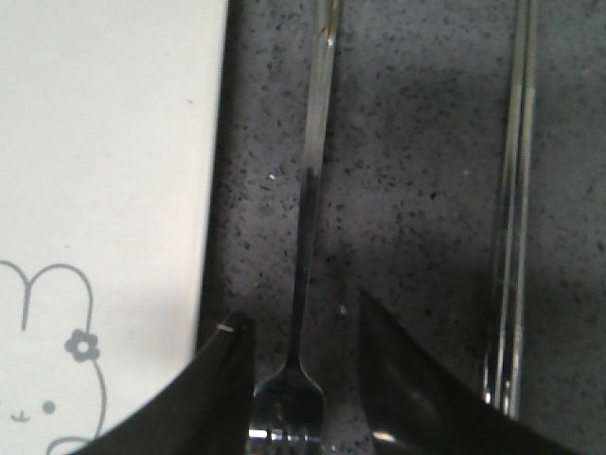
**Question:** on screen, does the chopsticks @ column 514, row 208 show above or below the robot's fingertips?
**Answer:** Above

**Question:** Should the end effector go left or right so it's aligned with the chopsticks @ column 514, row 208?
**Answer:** Right

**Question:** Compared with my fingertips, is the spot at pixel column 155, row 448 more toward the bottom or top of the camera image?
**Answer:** Bottom

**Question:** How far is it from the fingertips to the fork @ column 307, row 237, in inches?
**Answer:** 2 in

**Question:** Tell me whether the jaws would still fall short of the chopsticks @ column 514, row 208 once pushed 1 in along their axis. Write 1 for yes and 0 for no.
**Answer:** 1

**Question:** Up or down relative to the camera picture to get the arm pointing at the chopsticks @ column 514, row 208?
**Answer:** Up

